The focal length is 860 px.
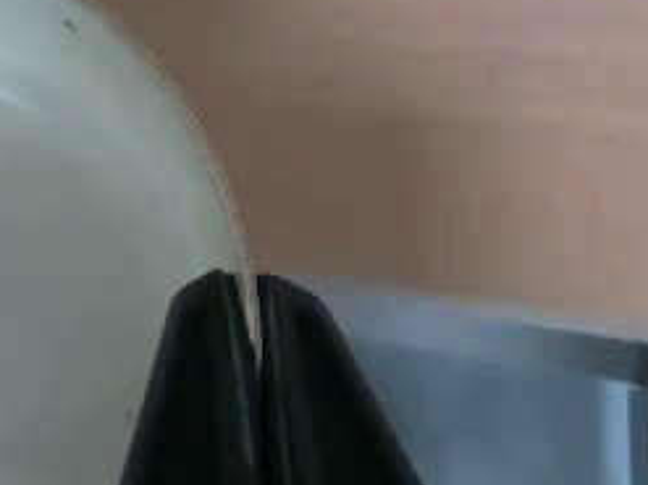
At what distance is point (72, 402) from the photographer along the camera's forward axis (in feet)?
0.453

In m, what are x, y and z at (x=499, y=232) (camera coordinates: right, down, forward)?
(0.038, -0.002, 0.200)

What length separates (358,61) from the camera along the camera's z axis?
0.208 m

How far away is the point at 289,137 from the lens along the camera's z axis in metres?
0.206

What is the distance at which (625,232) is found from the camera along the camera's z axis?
197 millimetres

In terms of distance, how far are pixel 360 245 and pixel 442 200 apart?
0.067 feet

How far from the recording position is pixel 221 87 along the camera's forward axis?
20.8 cm

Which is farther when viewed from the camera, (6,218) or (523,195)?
(523,195)

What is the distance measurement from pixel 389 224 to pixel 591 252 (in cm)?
4.3

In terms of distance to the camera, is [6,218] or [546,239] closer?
[6,218]

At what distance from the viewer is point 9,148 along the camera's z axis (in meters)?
0.144

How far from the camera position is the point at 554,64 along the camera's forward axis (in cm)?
20.4

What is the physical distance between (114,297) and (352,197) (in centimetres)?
7.8

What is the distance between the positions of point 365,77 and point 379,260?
4.3 cm

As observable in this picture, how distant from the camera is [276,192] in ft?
0.670

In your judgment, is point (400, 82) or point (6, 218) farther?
point (400, 82)

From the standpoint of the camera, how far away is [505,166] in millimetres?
202

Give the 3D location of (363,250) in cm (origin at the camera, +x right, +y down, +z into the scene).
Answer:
(0.8, 0.2, 20.0)

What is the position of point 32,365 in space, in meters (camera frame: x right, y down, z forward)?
(-0.050, 0.021, 0.140)

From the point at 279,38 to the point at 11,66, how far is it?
0.082 metres
